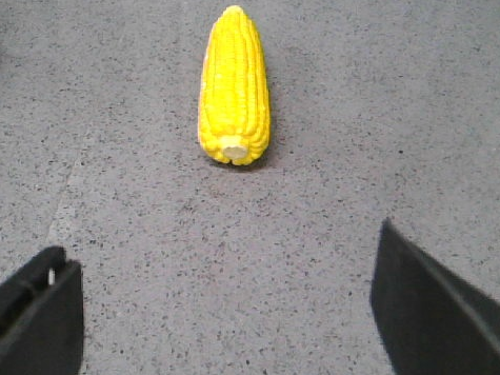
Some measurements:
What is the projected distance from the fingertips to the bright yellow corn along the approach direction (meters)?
Approx. 0.248 metres.
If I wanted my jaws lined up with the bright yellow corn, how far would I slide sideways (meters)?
0.009 metres right, roughly.
